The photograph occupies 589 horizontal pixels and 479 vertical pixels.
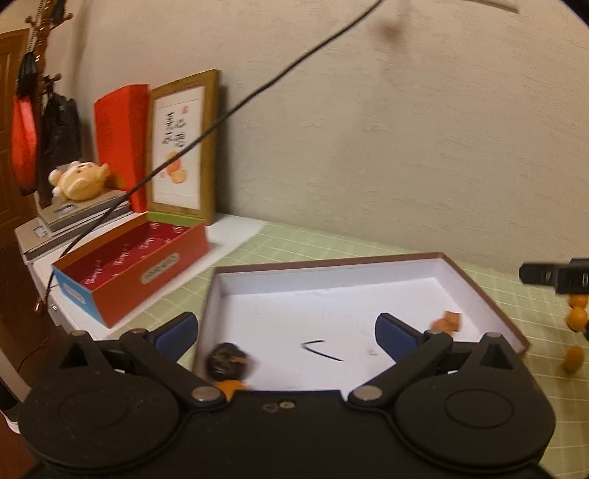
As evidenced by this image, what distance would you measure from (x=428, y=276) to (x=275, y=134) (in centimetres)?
39.8

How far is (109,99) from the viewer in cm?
58.6

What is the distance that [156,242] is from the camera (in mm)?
517

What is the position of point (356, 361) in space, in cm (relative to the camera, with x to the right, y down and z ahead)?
(6.9, 11.4, 26.0)

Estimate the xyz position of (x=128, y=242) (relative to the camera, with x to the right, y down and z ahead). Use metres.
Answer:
(-0.323, -0.016, 0.485)

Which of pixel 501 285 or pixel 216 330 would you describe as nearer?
pixel 216 330

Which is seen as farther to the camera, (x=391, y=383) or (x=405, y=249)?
(x=405, y=249)

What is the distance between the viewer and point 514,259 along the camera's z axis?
39.0cm

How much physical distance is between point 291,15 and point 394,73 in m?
0.241

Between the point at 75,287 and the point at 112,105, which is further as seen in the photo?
the point at 112,105

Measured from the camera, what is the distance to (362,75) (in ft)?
1.319

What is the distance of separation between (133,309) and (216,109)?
42.8 centimetres

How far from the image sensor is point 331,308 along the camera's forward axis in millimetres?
337

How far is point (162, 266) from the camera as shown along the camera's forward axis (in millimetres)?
379

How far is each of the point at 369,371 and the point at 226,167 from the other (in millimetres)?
542

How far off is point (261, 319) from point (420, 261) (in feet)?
0.787

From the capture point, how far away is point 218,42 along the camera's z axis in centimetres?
48.6

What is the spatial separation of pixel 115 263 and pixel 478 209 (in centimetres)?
67.7

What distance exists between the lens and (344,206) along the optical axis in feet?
1.730

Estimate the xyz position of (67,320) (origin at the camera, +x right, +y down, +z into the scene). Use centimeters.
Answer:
(-35.1, 11.0, 31.9)

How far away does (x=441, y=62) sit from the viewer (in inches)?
12.78

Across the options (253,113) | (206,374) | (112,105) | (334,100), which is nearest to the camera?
(206,374)

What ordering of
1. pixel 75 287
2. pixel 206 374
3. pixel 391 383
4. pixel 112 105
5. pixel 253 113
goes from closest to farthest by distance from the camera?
pixel 391 383
pixel 206 374
pixel 75 287
pixel 253 113
pixel 112 105
